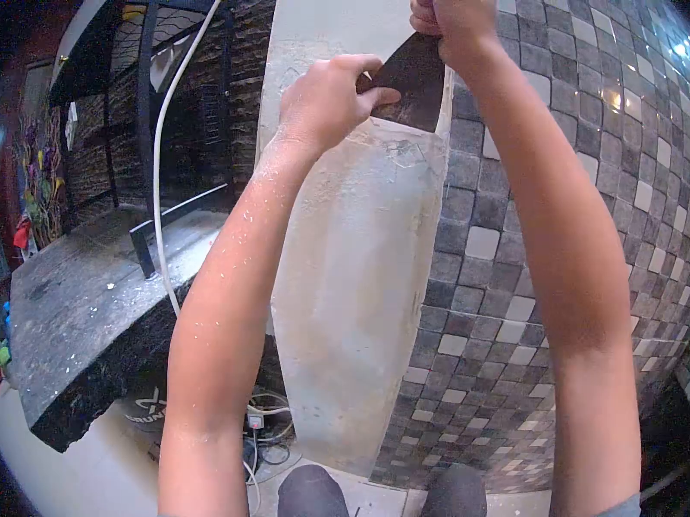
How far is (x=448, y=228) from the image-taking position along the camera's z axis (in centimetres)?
30.2

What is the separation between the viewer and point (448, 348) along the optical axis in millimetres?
364

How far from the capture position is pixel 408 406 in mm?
452

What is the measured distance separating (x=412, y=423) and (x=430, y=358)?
209mm

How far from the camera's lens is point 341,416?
553 mm

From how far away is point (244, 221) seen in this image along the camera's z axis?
17.1cm

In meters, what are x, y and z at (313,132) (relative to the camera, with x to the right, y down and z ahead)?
(-0.024, -0.094, 0.182)

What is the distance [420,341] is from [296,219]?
0.261 meters

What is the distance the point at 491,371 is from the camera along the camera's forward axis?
35.3 centimetres

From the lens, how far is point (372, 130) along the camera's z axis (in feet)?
0.972

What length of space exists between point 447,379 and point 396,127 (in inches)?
15.43

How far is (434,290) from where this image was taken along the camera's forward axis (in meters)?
0.340

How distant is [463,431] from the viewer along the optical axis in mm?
432

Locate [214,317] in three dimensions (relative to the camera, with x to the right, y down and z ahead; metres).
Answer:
(-0.087, 0.039, 0.157)

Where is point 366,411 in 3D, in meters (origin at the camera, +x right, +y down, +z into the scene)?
(0.045, 0.336, 0.509)
